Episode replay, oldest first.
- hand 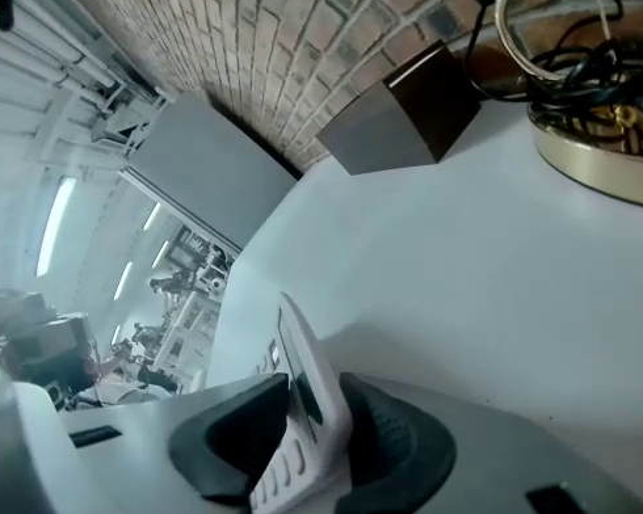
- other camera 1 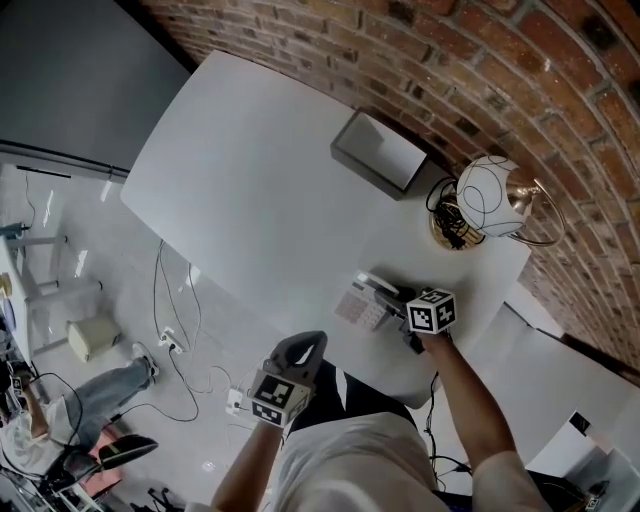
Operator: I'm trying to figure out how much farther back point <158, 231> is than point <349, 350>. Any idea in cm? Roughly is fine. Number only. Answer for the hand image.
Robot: 350
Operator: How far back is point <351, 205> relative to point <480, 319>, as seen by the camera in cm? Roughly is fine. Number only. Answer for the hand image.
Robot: 19
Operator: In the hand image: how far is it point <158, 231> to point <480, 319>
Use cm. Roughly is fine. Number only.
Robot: 513
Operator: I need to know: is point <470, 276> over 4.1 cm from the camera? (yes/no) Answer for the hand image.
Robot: yes
